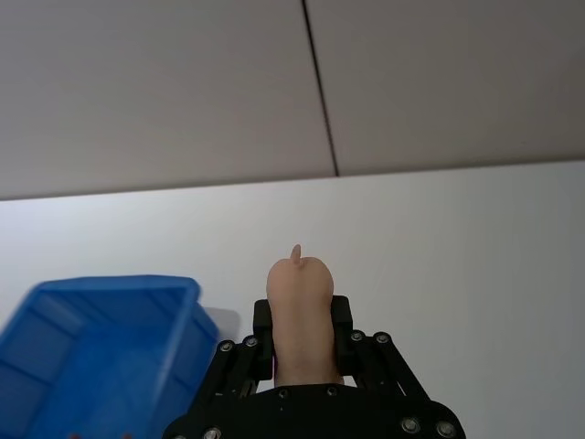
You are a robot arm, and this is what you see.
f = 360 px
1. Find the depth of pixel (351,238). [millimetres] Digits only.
380
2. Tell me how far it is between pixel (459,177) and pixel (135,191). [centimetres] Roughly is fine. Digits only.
44
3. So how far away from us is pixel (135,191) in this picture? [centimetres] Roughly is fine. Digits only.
54
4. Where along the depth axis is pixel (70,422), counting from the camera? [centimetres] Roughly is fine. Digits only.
31
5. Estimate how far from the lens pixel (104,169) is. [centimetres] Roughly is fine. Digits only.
53
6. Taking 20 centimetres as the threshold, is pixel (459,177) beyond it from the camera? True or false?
True.
